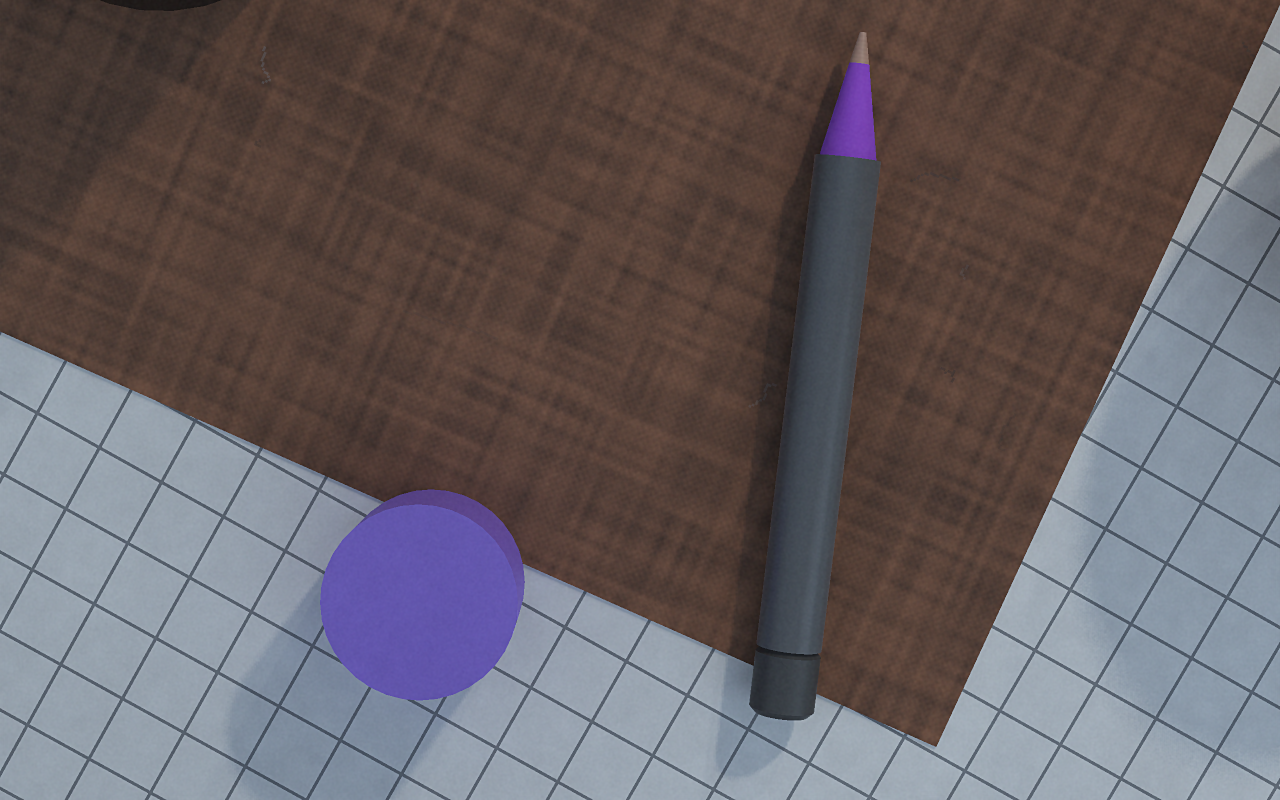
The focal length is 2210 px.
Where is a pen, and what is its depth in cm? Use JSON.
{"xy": [818, 404], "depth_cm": 35.4}
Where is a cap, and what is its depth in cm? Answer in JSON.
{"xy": [423, 595], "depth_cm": 34.5}
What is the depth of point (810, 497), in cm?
35.5
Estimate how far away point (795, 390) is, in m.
0.36
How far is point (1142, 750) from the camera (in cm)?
36.9
